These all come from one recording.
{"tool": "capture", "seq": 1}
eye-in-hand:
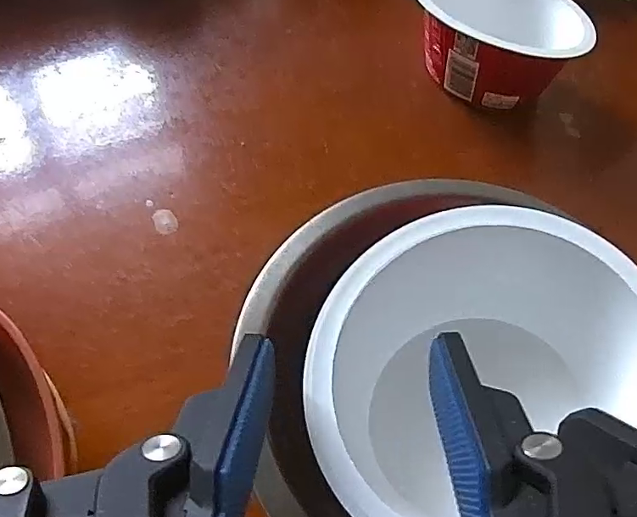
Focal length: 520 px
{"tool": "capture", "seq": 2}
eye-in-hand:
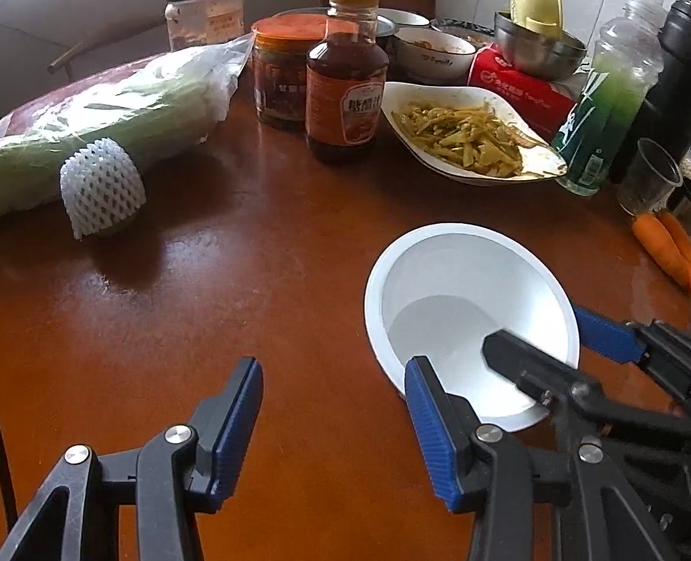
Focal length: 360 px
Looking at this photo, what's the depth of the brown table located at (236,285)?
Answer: 21.0 centimetres
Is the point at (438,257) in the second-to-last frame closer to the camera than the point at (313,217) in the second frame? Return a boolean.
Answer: true
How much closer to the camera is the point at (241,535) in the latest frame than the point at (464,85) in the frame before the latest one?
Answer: 13.2 centimetres
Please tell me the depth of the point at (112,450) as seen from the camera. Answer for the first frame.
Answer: 16.3 centimetres
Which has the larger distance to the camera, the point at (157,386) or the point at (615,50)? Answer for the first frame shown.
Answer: the point at (615,50)
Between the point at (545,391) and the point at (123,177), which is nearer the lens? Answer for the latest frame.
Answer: the point at (545,391)
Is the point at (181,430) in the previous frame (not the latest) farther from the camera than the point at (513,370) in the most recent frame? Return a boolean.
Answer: false
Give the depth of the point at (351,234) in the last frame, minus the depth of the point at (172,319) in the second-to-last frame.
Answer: 4.9 centimetres
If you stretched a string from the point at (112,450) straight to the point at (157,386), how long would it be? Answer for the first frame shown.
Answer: 2.9 centimetres
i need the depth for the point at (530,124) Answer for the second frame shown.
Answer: 33.8 centimetres
